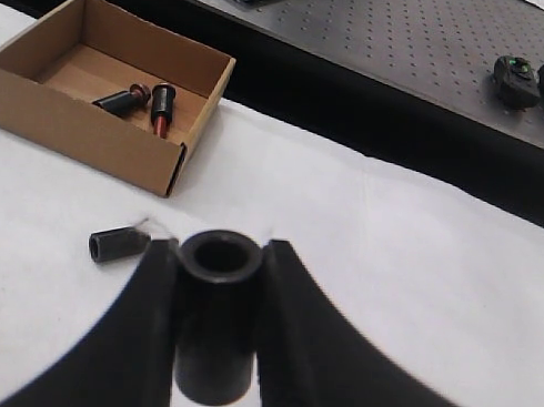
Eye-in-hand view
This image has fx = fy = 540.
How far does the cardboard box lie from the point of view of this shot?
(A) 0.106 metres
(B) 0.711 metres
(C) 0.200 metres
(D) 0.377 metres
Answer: D
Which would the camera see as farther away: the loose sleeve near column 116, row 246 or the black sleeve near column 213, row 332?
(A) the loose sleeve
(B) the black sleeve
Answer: A
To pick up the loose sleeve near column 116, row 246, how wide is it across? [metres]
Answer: 0.019 metres
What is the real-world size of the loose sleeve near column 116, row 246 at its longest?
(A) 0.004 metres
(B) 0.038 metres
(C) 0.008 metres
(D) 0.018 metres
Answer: B
